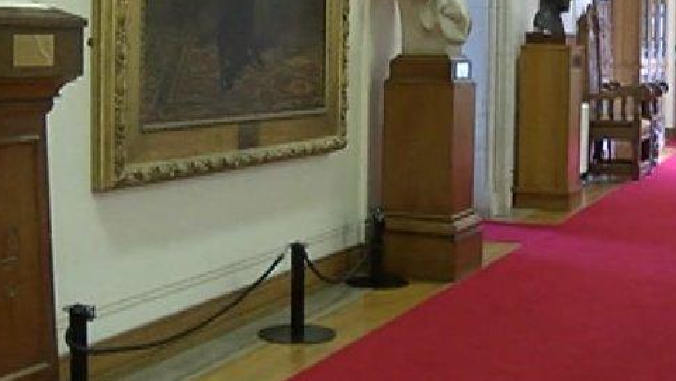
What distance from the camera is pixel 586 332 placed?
5.53 m

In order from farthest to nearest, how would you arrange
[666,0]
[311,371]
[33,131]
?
[666,0]
[311,371]
[33,131]

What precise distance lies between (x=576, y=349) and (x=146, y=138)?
6.37 ft

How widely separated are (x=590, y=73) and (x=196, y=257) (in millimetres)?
7173

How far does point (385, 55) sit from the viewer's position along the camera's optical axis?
23.1 feet

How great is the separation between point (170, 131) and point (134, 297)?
0.63 metres

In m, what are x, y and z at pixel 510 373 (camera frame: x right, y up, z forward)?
(0.65, -0.68, 4.82)

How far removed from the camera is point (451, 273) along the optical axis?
6628mm

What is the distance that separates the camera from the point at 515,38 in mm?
9417

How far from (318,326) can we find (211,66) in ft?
4.08

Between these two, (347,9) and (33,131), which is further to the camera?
(347,9)

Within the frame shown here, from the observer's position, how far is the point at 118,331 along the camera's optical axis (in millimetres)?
4626

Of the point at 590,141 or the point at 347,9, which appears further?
the point at 590,141

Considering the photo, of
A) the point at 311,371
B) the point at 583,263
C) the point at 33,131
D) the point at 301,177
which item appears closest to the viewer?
the point at 33,131

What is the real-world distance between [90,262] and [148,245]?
384 millimetres

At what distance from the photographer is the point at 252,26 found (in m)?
5.39

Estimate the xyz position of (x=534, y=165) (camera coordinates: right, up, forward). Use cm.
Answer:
(149, 19, 965)

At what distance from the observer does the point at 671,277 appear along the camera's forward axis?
6.87 meters

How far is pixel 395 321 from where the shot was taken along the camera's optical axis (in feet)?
18.6

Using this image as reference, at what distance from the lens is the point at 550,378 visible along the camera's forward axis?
4.74m

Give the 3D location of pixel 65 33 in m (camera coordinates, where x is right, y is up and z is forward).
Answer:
(-0.76, 0.44, 3.59)

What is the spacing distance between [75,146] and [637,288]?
3329 millimetres
